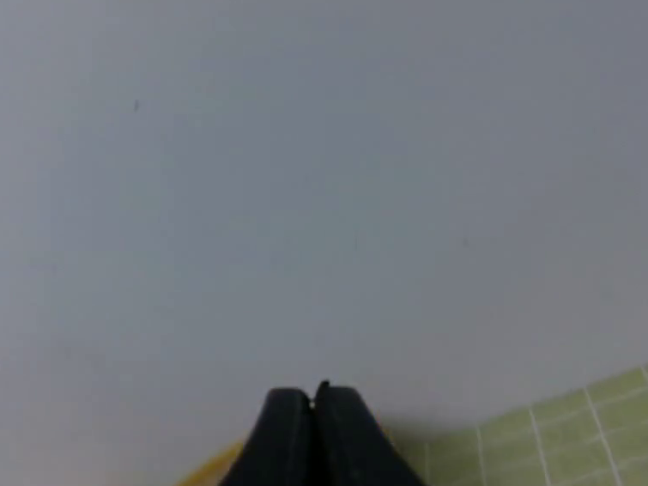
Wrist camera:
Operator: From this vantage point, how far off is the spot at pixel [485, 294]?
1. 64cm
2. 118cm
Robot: 1.
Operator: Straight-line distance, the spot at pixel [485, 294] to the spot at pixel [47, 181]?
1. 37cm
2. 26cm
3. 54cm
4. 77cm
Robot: 1.
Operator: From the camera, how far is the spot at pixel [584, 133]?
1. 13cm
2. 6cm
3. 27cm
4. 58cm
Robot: 4.
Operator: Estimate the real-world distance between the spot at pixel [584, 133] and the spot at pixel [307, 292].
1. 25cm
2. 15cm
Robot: 1.
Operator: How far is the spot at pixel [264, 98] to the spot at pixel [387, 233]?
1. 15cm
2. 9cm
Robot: 1.
